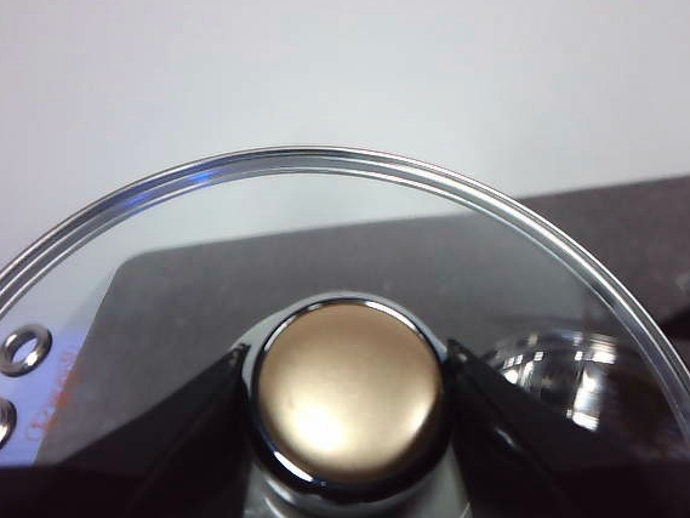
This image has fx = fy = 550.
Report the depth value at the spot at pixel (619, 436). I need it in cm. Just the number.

45.8

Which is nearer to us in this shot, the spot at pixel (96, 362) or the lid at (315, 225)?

spot at pixel (96, 362)

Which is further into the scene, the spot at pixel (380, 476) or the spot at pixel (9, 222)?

spot at pixel (9, 222)

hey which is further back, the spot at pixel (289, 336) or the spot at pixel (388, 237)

spot at pixel (388, 237)

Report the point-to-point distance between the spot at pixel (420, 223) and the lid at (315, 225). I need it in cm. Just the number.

18.3

